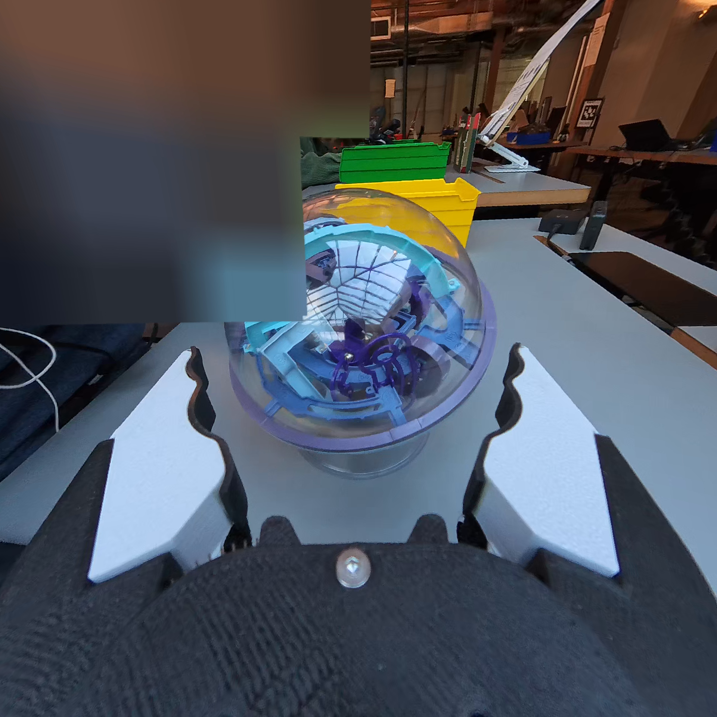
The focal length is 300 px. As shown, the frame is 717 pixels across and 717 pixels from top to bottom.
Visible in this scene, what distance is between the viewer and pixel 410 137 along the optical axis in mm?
4613

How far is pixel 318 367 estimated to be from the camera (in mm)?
136

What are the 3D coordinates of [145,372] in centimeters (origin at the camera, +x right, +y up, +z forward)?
(-23.1, -1.5, 32.6)

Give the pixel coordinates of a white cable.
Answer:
(37, 376)

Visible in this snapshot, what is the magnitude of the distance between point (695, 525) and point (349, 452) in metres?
0.207

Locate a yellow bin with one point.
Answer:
[430,209]

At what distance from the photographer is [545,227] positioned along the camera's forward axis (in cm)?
64.5

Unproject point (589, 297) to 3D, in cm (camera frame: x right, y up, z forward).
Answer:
(30.8, 8.1, 40.0)

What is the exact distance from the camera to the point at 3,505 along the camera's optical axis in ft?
0.682

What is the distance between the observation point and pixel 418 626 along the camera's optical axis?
0.144 ft

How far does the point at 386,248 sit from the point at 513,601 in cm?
13.7

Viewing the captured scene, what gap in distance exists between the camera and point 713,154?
1.535m

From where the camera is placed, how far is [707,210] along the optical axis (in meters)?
1.758

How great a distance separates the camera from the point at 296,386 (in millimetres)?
138

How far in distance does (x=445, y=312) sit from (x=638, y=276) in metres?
0.487

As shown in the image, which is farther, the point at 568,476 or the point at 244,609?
the point at 568,476

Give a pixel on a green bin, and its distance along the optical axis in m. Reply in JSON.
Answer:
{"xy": [391, 163], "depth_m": 0.810}

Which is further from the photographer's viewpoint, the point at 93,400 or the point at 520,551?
the point at 93,400

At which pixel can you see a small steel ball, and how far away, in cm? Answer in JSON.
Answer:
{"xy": [349, 356], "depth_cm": 13.5}

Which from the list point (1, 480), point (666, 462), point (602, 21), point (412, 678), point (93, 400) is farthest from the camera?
point (602, 21)

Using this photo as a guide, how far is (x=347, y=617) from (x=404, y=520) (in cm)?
15.5
